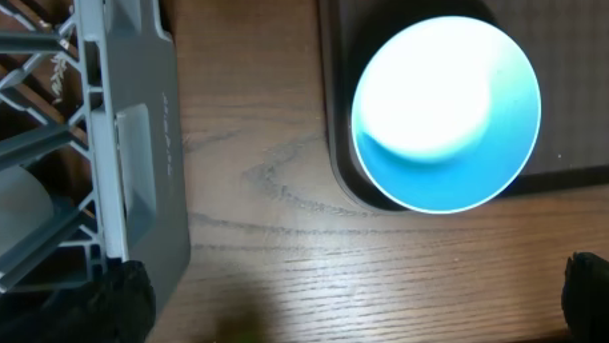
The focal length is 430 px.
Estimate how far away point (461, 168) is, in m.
0.298
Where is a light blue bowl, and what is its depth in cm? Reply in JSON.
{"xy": [444, 186], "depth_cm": 28.9}
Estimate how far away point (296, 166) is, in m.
0.300
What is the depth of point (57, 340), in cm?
6.6
